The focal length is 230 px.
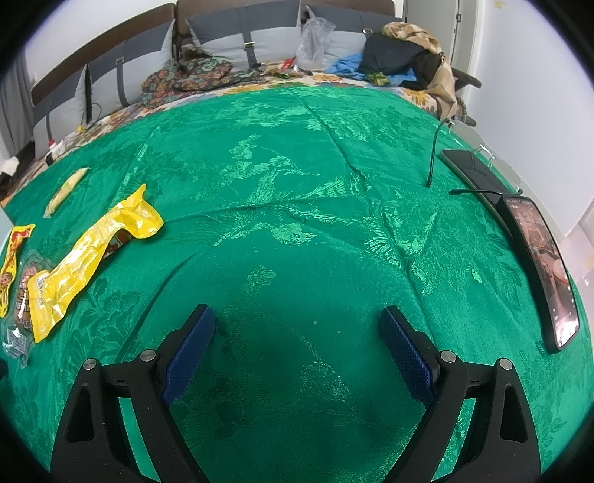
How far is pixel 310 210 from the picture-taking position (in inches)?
6.52

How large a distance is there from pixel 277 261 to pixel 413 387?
102 mm

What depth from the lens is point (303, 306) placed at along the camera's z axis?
0.122 metres

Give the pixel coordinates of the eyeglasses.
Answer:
(433, 149)

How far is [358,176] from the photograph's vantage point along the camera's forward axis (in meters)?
0.192

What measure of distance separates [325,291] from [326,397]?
0.191 feet

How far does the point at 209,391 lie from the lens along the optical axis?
0.306ft

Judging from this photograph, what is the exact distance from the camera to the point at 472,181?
0.186 meters

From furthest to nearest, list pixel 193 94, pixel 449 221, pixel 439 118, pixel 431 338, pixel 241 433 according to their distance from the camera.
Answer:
1. pixel 439 118
2. pixel 193 94
3. pixel 449 221
4. pixel 431 338
5. pixel 241 433

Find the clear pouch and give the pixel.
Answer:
[22,297]

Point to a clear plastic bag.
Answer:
(314, 41)

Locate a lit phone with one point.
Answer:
(546, 268)

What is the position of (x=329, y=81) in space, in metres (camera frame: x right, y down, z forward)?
(0.138, -0.641, 0.721)

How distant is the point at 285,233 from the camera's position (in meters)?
0.153

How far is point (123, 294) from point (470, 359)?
0.750ft

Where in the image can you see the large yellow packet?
(11, 260)

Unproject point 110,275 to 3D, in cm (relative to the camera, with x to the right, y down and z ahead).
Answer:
(-14.0, 2.3, 13.2)

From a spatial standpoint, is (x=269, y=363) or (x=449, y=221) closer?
(x=269, y=363)

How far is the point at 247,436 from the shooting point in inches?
3.15

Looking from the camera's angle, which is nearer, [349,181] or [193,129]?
[349,181]

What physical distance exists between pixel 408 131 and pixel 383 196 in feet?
0.567

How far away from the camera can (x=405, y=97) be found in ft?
2.289
